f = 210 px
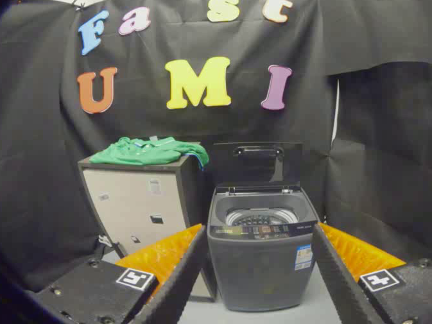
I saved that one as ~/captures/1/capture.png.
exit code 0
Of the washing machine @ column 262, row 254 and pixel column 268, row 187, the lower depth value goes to the washing machine @ column 262, row 254.
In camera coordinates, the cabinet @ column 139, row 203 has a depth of 65.5 centimetres.
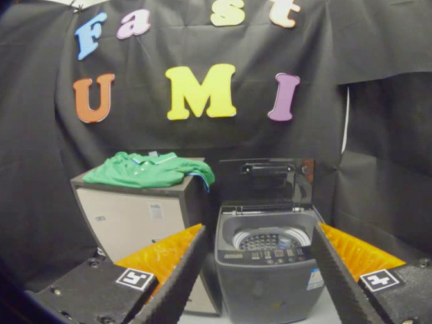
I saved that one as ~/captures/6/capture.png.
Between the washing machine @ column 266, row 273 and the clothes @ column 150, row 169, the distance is 47.1 centimetres.
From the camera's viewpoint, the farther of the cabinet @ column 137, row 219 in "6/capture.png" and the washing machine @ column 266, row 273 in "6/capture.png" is the cabinet.
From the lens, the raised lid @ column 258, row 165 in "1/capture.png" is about 90.8 centimetres away.
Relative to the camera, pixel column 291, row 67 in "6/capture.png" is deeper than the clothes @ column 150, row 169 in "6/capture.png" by 38.2 centimetres.
